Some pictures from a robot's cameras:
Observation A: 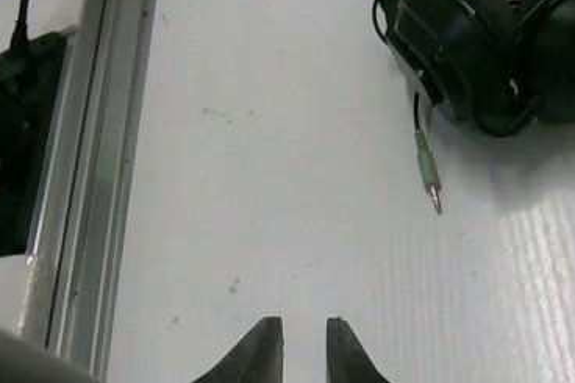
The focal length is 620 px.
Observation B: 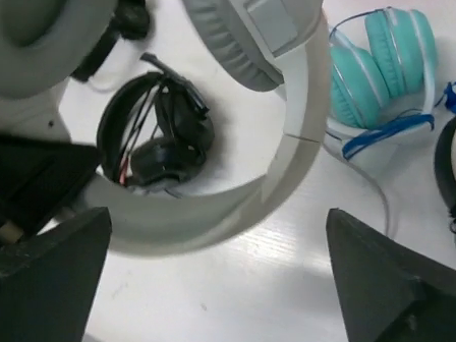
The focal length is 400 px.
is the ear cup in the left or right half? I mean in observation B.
Right.

